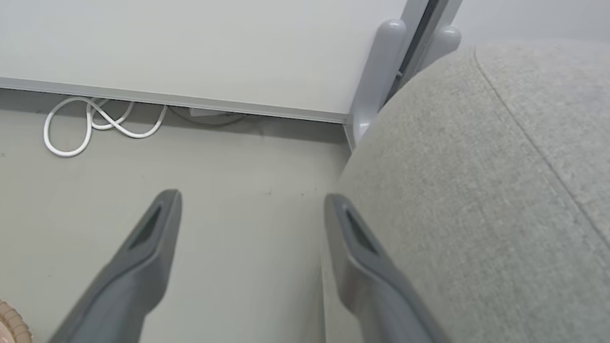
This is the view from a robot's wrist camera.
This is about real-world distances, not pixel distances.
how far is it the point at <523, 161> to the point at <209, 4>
43.9 cm
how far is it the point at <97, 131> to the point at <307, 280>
43.4 cm
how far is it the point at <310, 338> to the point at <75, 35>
52.4 cm
